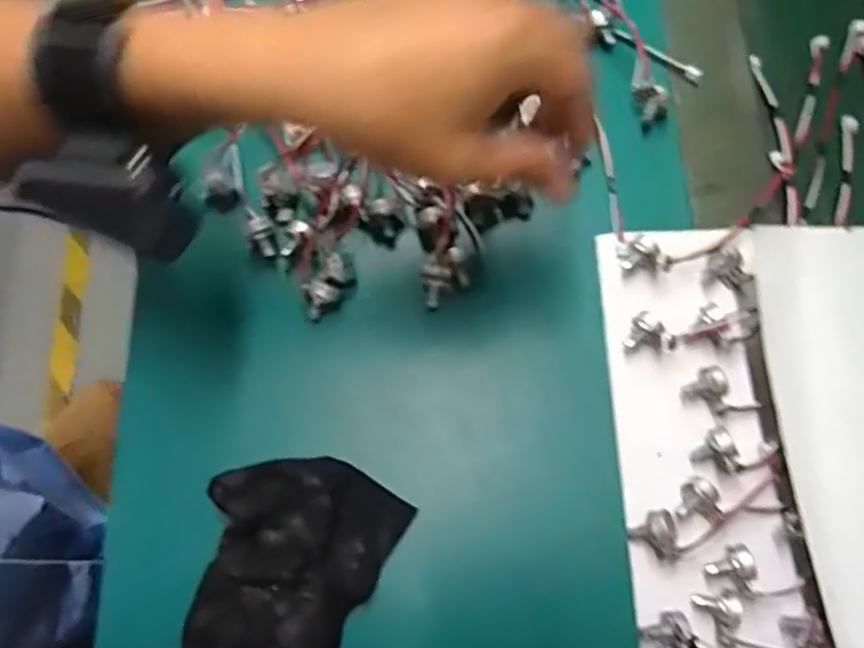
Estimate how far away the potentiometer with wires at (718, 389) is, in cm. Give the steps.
Edges: (704, 367), (755, 413)
True size ~ 3.4 cm
Size in pixels = sqrt((755 - 704)**2 + (413 - 367)**2) = 69 px
Focal length ~ 670 px
Distance from the camera = focal length * true size / size in pixels = 670 * 3.4 / 69 = 33.0 cm
